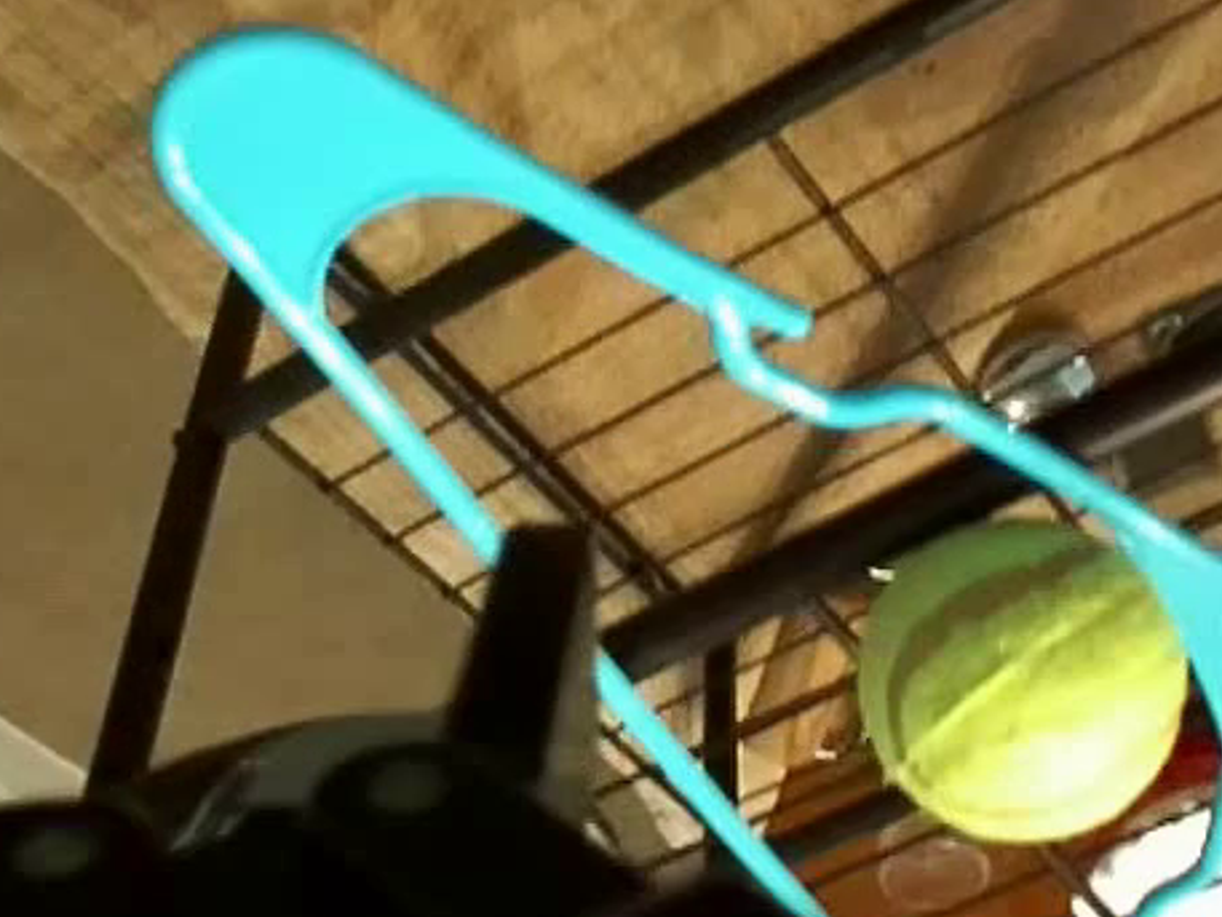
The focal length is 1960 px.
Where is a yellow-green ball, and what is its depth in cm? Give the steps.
Position in the image: (1020, 650)
Edges: (859, 681), (1185, 681)
Apparent size = 1185 - 859 = 326 px
True size ≈ 6.3 cm
Distance from the camera = focal length * true size / apparent size = 1960 * 6.3 / 326 = 37.9 cm
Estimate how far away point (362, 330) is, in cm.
57.7
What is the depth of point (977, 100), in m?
0.701
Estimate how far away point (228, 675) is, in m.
2.046
